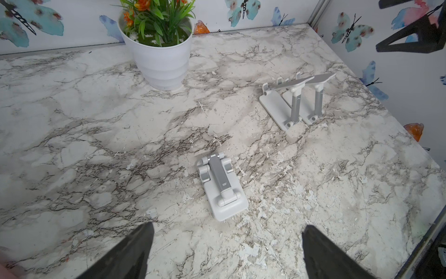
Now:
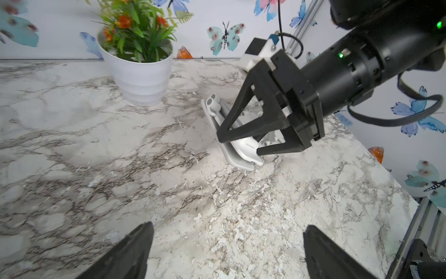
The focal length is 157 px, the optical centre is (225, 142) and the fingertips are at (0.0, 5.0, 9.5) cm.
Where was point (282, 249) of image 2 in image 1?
[303, 227]
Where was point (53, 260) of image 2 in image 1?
[108, 229]
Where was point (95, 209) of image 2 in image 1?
[135, 189]
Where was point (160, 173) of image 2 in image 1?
[186, 156]
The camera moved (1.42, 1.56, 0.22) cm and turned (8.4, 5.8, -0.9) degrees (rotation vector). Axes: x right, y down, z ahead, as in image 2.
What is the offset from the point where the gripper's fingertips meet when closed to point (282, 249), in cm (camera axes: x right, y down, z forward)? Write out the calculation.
Same point in image 1: (303, 227)
Lens distortion: small
Corrected for the turn = (303, 227) rotated by (-8.4, -5.8, 0.9) degrees = (289, 256)
Shift in x = 289 − 282 = 7 px, too small to triangulate
Estimated depth ≈ 29.4 cm
Right of the camera ≈ 10.7 cm
Down from the camera ≈ 18.8 cm
From the fingertips = (right, down, depth) − fingertips = (10.7, 18.8, 29.4) − (0.0, 5.0, 9.5) = (10.7, 13.8, 19.9) cm
Between the fingers? no
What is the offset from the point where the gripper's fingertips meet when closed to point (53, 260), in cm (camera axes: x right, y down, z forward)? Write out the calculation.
Same point in image 1: (108, 229)
Lens distortion: small, but non-square pixels can throw off triangulation
Estimated depth ≈ 20.2 cm
Right of the camera ≈ -22.2 cm
Down from the camera ≈ 14.2 cm
From the fingertips = (right, down, depth) − fingertips = (-22.2, 14.2, 20.2) − (0.0, 5.0, 9.5) = (-22.2, 9.2, 10.7) cm
Between the fingers? no
